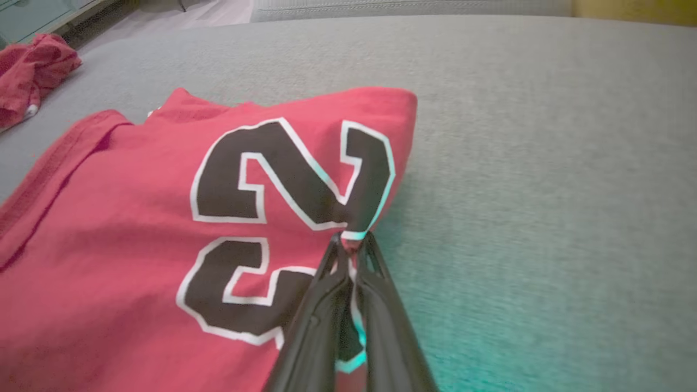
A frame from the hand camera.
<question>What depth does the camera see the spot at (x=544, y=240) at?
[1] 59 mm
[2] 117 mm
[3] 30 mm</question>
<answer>[2] 117 mm</answer>
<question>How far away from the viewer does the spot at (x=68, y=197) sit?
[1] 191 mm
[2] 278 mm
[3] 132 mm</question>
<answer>[3] 132 mm</answer>
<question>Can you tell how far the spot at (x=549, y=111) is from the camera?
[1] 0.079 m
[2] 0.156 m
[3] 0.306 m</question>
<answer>[2] 0.156 m</answer>
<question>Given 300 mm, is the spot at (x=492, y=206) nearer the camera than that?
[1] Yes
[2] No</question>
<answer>[1] Yes</answer>
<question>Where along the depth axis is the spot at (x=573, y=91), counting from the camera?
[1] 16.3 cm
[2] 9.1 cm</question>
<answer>[1] 16.3 cm</answer>
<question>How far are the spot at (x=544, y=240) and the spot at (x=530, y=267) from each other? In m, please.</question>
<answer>0.015 m</answer>
